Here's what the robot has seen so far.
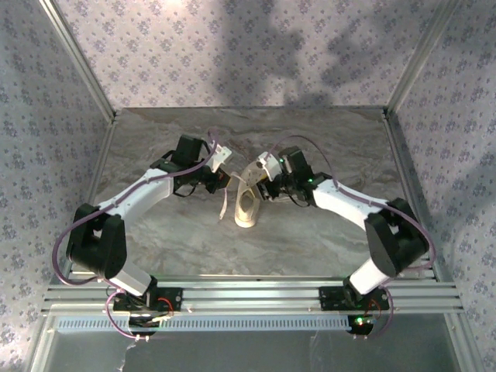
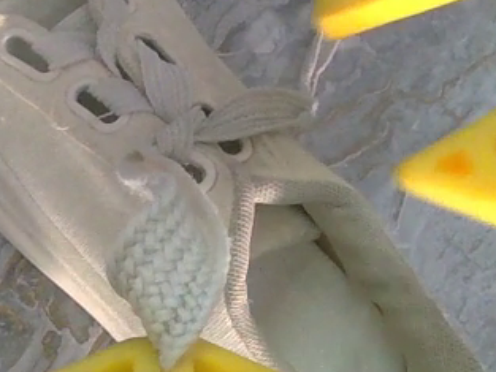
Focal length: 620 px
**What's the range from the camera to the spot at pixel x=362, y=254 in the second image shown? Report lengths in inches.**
7.4 in.

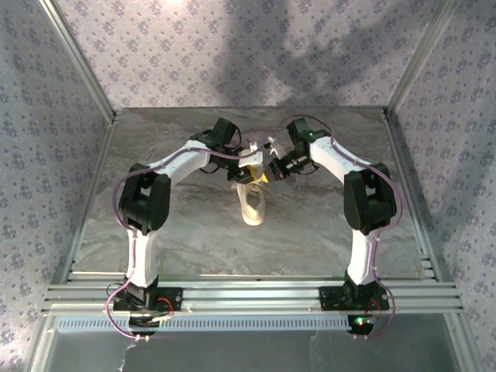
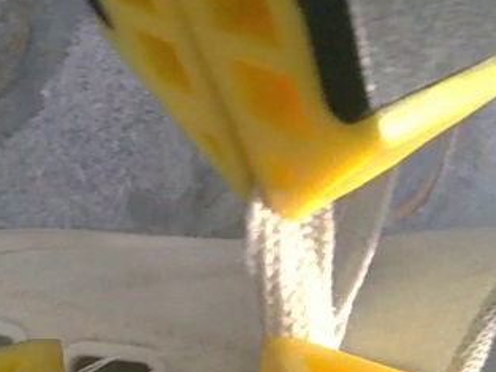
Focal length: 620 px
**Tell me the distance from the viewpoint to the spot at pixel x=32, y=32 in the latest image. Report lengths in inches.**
7.9 in.

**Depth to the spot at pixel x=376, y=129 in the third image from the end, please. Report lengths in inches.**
11.4 in.

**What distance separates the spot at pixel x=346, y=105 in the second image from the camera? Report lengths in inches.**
11.3 in.

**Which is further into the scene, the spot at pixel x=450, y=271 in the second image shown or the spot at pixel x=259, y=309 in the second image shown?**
The spot at pixel x=450, y=271 in the second image shown.

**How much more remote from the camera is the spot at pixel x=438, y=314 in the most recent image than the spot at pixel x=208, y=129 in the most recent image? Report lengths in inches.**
1.1 in.

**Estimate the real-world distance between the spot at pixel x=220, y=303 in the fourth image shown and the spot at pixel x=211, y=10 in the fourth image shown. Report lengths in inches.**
3.0 in.

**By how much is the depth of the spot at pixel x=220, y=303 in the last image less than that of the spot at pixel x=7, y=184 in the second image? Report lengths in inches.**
2.4 in.

